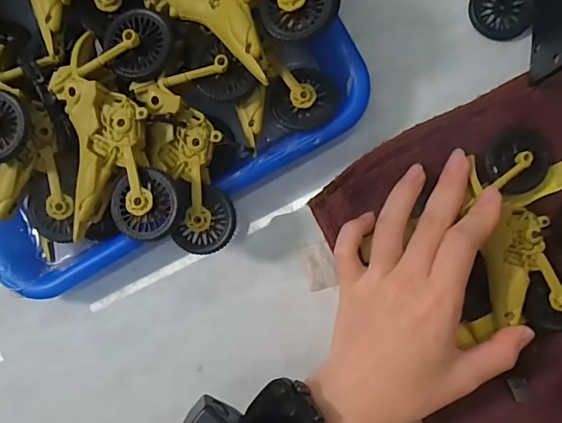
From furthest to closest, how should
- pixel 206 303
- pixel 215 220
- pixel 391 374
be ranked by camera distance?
pixel 206 303, pixel 215 220, pixel 391 374

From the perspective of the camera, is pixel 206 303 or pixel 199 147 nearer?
pixel 199 147

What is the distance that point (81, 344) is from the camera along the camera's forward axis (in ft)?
0.95

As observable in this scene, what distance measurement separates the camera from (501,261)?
0.27 metres

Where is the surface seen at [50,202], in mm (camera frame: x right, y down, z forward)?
(-127, -5, 253)

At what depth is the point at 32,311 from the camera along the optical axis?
0.957 ft

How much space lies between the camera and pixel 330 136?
268 mm

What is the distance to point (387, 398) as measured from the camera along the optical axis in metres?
0.23

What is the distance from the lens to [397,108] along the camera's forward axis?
0.29 metres

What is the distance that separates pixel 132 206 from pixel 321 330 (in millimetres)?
140

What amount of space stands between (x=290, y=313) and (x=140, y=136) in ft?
0.46

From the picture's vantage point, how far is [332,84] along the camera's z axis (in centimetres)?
27.0

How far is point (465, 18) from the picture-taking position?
0.29 m

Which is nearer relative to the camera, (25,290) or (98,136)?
(98,136)

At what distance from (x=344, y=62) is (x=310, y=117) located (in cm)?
3.7

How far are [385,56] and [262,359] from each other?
0.687 feet

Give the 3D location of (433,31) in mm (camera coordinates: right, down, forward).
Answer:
(95, -112, 298)

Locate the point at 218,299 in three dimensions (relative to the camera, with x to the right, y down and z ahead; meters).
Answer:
(-0.040, 0.056, 0.290)

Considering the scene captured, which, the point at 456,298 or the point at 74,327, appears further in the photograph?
the point at 74,327

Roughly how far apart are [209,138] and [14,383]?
20.6cm

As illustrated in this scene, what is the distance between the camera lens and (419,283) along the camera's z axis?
9.59 inches

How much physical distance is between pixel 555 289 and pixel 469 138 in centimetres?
10.0

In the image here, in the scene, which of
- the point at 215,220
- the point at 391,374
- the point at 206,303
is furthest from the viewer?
the point at 206,303
